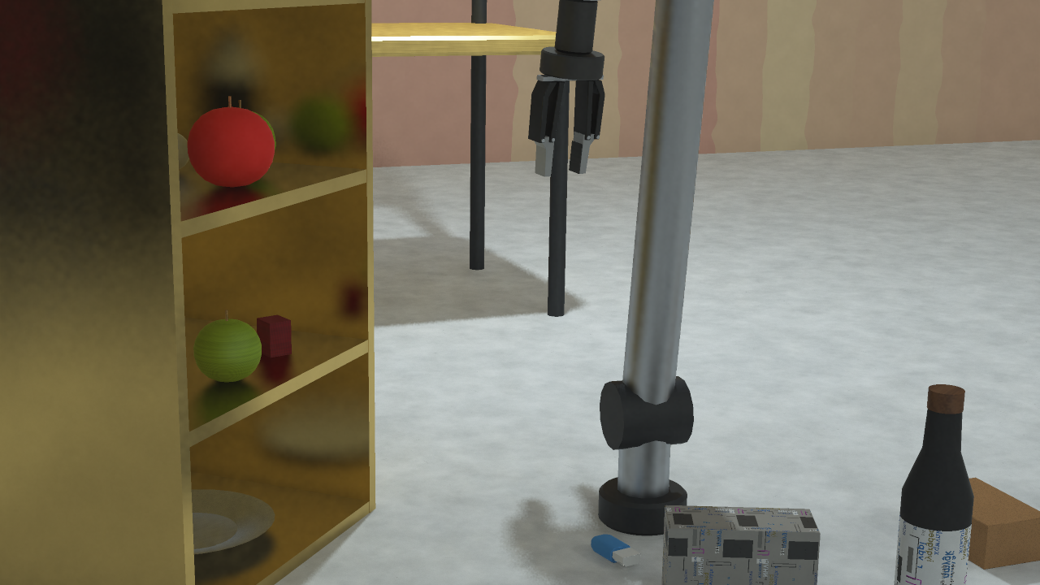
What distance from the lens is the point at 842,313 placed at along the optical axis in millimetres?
2441

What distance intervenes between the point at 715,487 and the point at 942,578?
428 millimetres

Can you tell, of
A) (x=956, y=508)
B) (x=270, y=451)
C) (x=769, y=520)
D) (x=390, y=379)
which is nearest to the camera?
(x=956, y=508)

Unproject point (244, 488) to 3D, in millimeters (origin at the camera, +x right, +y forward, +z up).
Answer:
(-299, 1567, -214)

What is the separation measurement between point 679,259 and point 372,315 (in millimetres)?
326

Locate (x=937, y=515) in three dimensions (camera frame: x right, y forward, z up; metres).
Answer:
(0.352, 1.215, -0.188)

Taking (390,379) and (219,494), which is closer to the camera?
(219,494)

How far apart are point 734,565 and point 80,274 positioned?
0.627 meters

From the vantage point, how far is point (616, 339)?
2.253 meters

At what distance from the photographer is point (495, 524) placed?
1515mm

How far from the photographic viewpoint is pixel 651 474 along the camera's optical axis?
4.899 ft

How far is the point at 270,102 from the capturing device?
148.0 cm

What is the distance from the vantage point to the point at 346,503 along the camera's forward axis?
1.530 metres

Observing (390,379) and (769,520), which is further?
(390,379)

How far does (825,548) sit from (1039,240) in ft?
6.136

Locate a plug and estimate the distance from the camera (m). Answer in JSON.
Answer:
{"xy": [614, 550], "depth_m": 1.419}

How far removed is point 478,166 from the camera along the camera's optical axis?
2685 millimetres

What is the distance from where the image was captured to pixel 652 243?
4.642 ft

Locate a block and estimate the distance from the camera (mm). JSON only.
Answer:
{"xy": [275, 335], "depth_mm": 1423}
